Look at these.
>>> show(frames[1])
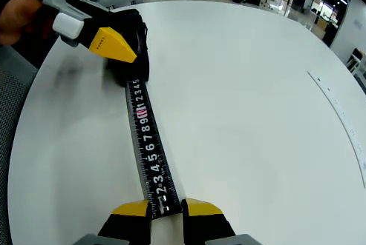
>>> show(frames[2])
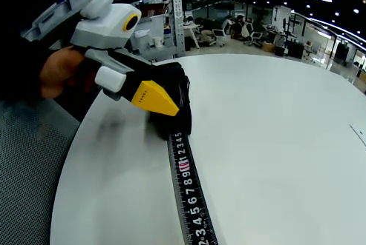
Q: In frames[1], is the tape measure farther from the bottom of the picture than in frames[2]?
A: yes
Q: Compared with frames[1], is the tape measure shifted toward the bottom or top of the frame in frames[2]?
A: bottom
